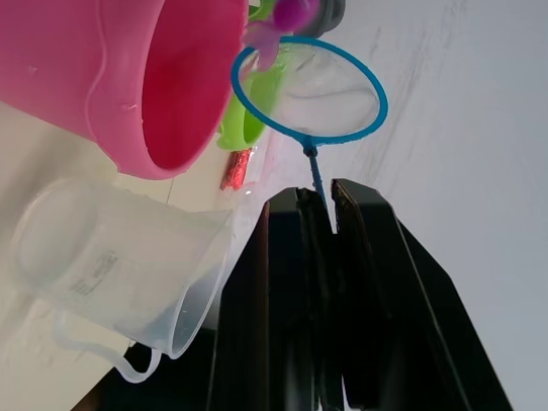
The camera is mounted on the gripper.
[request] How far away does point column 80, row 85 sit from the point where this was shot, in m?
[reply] 0.140
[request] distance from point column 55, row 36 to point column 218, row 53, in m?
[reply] 0.082
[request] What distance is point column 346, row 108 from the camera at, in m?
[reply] 0.177
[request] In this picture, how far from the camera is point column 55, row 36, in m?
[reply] 0.135
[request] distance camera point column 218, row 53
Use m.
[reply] 0.199
